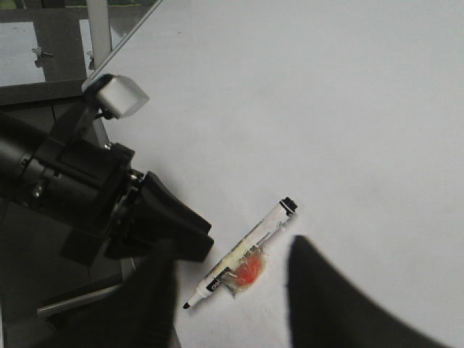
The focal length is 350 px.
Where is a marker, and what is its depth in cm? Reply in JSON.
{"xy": [250, 246], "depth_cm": 30.6}
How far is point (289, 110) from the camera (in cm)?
37.3
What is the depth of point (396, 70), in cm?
31.5
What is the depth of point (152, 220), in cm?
25.5
